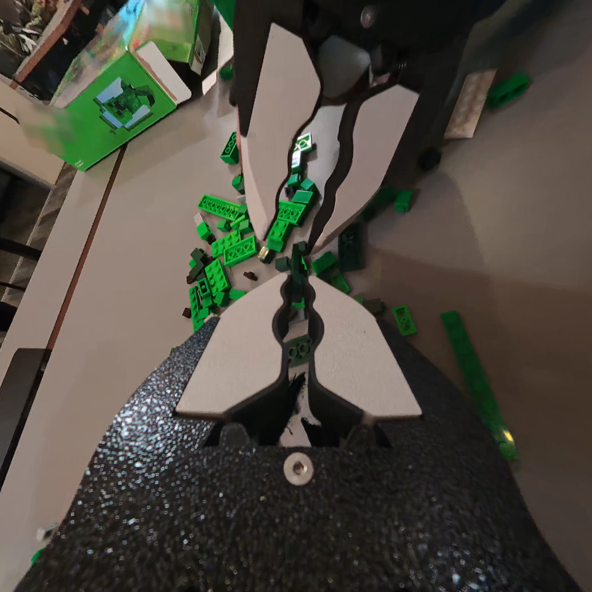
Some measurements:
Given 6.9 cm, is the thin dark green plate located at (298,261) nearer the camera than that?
no
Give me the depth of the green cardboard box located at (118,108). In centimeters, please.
Maybe 37 cm.
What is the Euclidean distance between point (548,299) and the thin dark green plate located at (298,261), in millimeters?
My estimate is 119 mm.
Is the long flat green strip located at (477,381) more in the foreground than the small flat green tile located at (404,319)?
yes
